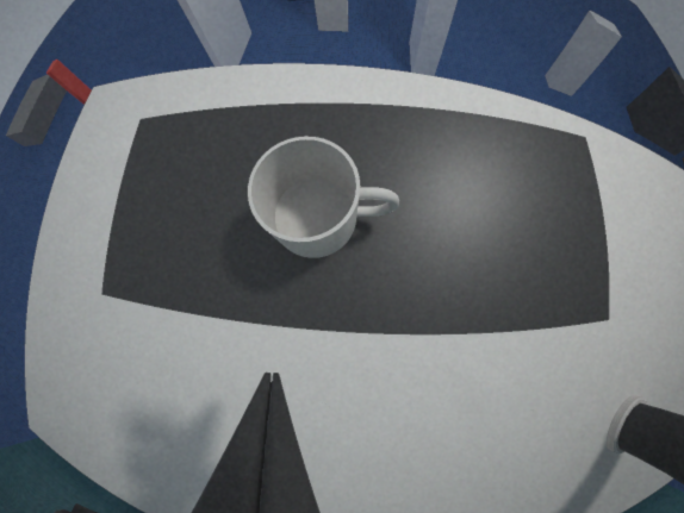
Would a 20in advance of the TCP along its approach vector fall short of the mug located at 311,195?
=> no
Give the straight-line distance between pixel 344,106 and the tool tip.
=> About 12.2in.
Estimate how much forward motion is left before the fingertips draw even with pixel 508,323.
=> 4.1in.
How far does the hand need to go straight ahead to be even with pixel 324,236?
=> Around 3.6in to go.
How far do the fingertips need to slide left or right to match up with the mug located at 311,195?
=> 1.1in right or so.
